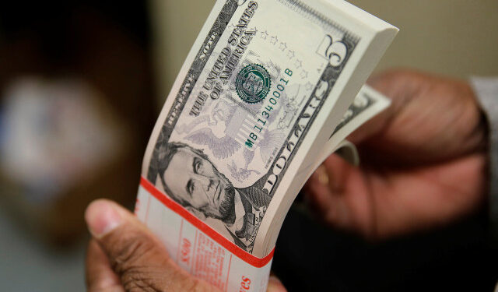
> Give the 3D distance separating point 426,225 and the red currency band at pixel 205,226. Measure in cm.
17.6 cm
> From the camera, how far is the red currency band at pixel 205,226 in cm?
29.7 cm
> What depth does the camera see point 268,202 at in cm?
28.1 cm
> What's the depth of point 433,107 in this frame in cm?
38.8 cm
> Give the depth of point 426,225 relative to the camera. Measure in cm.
41.8 cm
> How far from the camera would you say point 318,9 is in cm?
26.7 cm
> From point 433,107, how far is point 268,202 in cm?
15.1 cm
